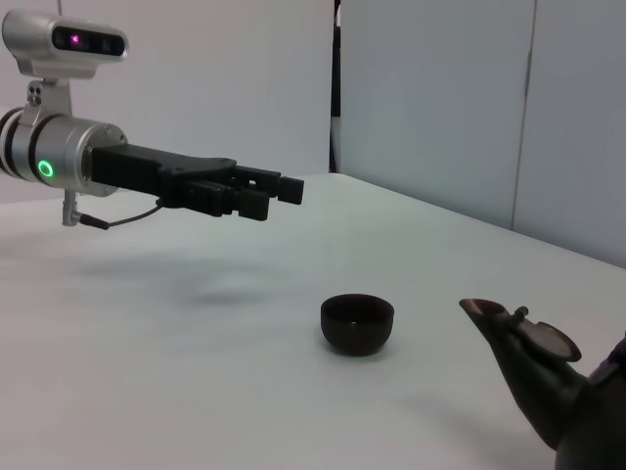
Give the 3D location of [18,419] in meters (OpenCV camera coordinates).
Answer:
(-0.168, 0.102, 0.334)

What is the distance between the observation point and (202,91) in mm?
871

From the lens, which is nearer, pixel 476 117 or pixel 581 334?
pixel 581 334

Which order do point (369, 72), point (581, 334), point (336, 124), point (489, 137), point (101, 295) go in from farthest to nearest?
1. point (336, 124)
2. point (369, 72)
3. point (489, 137)
4. point (101, 295)
5. point (581, 334)

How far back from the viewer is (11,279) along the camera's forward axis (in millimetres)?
532

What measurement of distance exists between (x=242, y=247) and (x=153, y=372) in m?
0.260

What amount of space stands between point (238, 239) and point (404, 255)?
18.4cm

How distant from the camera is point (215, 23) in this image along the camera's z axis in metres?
0.850

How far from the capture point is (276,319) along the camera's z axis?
0.463 m

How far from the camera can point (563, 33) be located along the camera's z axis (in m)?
0.612

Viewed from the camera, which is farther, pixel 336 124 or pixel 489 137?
pixel 336 124

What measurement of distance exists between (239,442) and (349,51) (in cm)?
76.1

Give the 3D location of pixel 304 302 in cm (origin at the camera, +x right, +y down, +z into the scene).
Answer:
(-1.2, 5.5, 49.5)

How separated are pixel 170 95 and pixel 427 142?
0.371m

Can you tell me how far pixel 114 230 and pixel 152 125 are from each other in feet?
0.750

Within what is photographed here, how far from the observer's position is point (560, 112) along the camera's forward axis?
63.0 centimetres

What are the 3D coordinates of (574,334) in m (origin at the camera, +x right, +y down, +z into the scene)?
(0.192, 0.074, 0.450)

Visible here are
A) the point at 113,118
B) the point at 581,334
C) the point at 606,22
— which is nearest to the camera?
the point at 581,334

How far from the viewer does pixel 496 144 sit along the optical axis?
2.345 feet

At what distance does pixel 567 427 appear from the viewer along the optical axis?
0.235 m

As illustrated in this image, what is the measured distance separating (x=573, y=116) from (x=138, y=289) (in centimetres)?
46.4

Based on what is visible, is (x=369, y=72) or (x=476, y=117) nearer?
(x=476, y=117)

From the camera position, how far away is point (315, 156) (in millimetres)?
994
